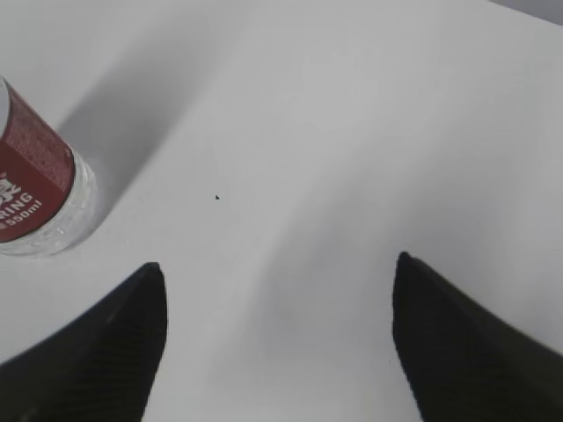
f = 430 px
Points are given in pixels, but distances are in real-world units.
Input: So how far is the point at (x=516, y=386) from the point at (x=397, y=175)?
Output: 194 mm.
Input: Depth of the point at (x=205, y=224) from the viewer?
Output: 244 mm.
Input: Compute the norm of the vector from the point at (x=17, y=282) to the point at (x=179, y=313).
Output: 91 mm.
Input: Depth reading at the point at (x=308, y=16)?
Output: 309 mm.
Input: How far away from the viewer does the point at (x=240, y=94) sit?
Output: 282 mm.
